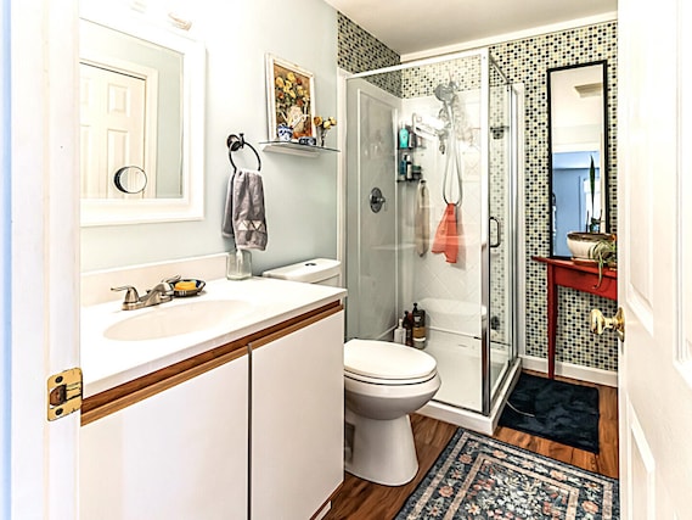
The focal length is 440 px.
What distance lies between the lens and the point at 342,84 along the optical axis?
257 cm

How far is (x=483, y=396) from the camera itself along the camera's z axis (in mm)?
2287

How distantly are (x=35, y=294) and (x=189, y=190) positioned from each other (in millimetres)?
1364

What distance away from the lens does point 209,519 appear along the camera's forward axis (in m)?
1.10

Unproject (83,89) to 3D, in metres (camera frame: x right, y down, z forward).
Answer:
(-0.81, -0.53, 1.40)

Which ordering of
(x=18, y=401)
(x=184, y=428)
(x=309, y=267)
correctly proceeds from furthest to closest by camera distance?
(x=309, y=267)
(x=184, y=428)
(x=18, y=401)

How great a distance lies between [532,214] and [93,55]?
8.42 feet

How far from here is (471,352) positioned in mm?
2558

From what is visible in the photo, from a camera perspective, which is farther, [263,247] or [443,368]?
[443,368]

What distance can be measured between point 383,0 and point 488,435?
2.36 m

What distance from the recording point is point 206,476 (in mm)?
1077

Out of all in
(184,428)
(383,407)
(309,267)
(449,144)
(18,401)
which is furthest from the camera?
(449,144)

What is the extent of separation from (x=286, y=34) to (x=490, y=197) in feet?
4.39

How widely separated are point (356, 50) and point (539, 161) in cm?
138

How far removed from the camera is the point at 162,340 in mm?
1063

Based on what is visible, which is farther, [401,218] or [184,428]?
[401,218]

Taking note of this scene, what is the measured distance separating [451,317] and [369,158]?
43.7 inches

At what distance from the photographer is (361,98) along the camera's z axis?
2670mm

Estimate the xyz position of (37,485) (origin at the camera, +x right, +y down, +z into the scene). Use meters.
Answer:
(-0.31, 0.23, 0.46)

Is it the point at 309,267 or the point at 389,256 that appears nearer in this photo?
the point at 309,267

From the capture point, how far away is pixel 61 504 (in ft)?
1.63

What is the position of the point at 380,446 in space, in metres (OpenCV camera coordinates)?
(0.15, 0.79, 1.86)

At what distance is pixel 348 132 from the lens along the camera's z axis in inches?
104
